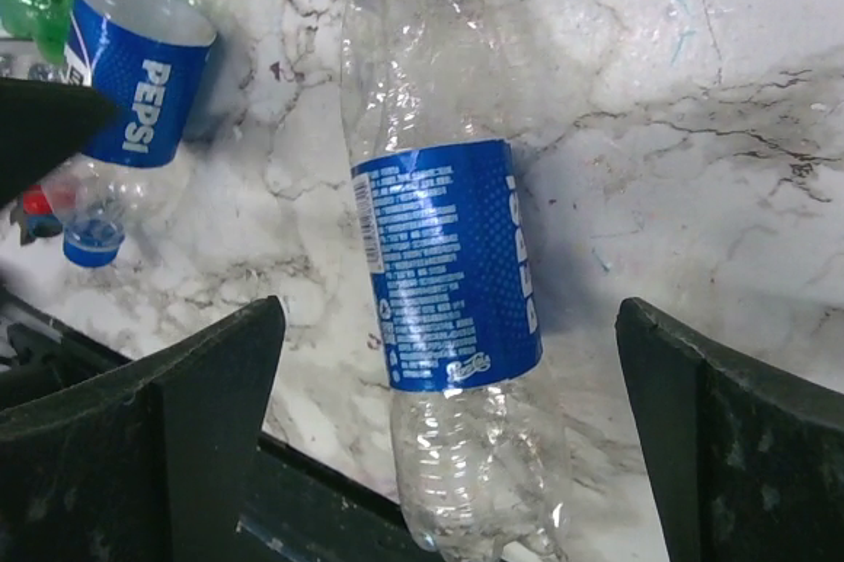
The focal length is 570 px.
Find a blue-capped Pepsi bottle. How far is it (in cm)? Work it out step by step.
Pixel: (476, 421)
Opposite edges: (362, 239), (520, 215)
Size in pixels = √((520 − 362)² + (239 − 215)²) = 160 px
True size ≈ 5.3 cm
Depth = focal length × true size / size in pixels = 570 × 5.3 / 160 = 18.9 cm
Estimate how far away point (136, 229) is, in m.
0.378
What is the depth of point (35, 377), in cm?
45.0
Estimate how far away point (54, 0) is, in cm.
28.2
